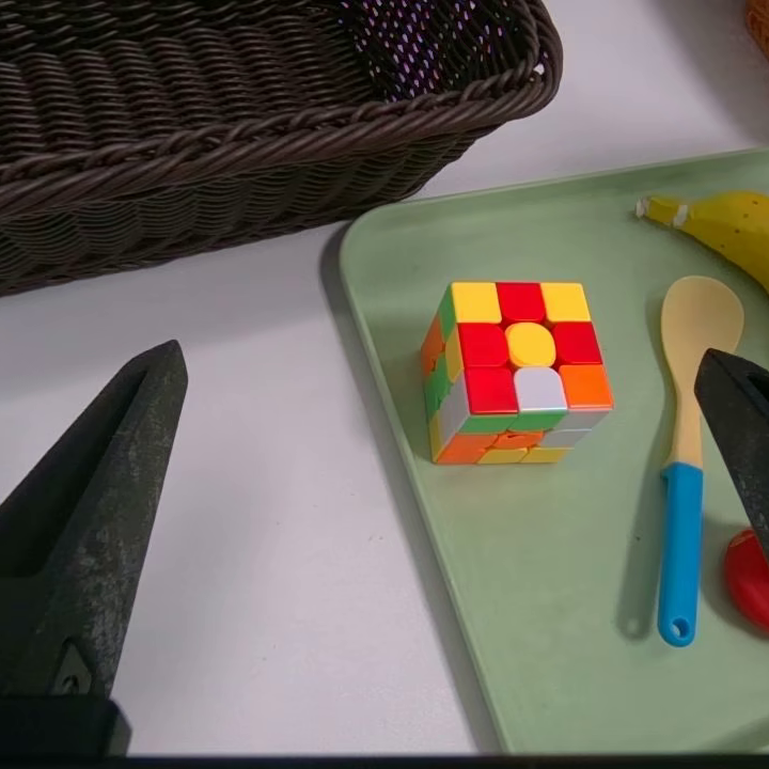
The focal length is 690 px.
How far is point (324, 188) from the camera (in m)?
0.286
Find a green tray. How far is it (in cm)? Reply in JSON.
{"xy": [545, 530], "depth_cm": 28.5}
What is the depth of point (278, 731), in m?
0.240
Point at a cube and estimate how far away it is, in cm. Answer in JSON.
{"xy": [512, 361], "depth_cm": 25.1}
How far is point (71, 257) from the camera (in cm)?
27.8
